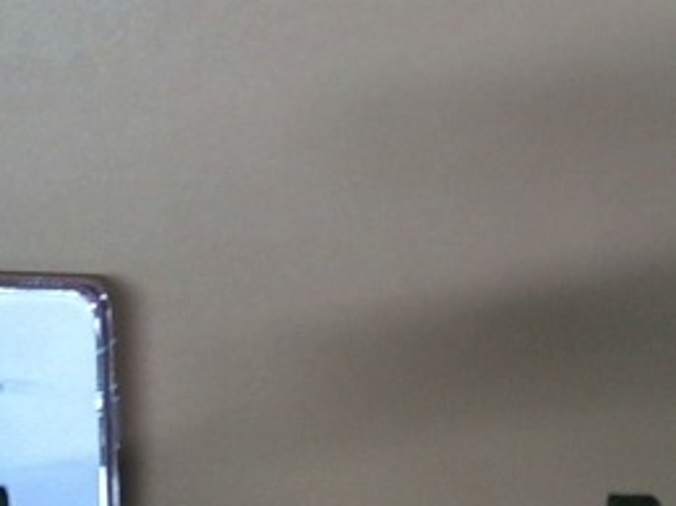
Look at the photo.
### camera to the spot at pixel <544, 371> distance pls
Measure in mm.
298

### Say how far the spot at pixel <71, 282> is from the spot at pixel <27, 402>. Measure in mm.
36

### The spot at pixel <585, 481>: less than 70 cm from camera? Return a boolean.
true

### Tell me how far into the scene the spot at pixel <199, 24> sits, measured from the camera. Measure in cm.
28.3

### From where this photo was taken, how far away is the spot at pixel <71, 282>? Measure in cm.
29.7

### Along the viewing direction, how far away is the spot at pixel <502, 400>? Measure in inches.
11.9

